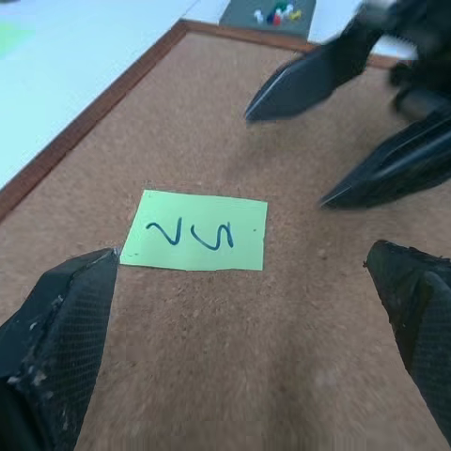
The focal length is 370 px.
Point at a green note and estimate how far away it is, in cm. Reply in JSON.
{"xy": [190, 232], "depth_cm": 20.9}
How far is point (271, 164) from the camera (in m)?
0.24
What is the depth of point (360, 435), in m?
0.15
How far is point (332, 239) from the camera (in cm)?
20.3
